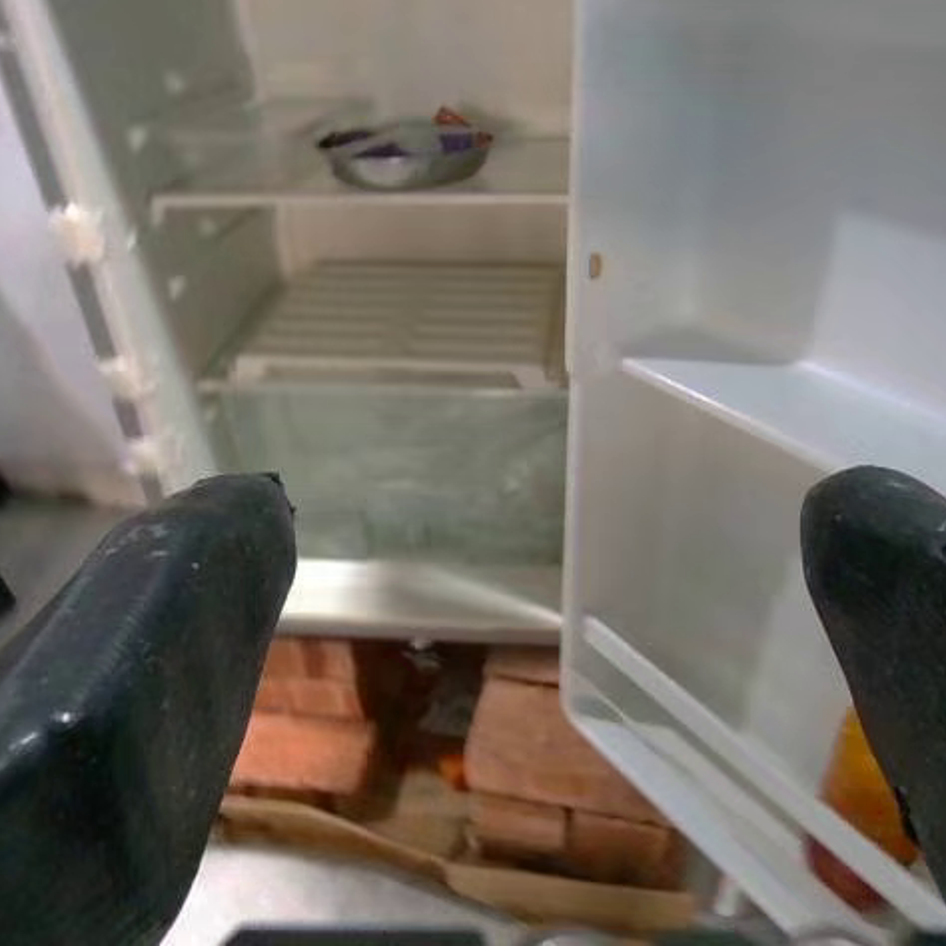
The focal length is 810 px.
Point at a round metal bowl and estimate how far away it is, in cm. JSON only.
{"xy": [400, 150], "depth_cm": 70.4}
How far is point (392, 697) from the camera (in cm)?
102.6
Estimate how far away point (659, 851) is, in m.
0.81
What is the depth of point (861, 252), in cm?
42.5
